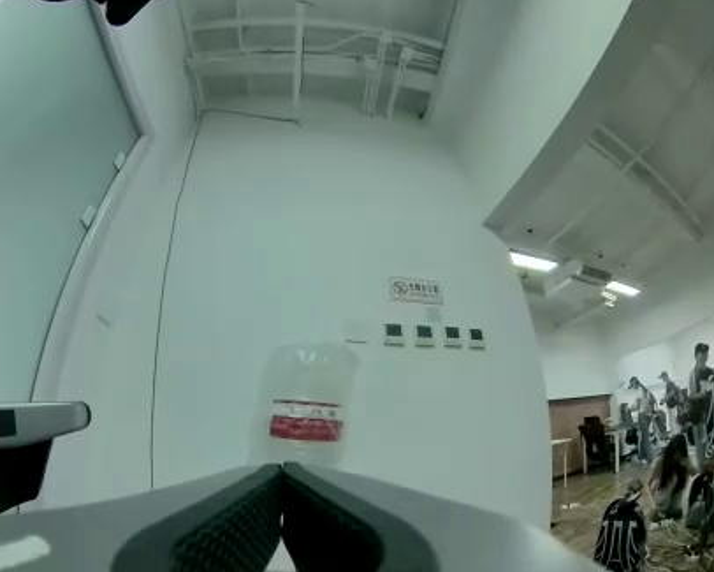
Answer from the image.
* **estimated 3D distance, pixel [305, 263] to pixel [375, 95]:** 66 inches.
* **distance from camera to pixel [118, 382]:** 27 inches.
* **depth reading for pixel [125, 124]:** 34 inches.
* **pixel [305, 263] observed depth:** 45 inches.
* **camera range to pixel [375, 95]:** 78 inches.
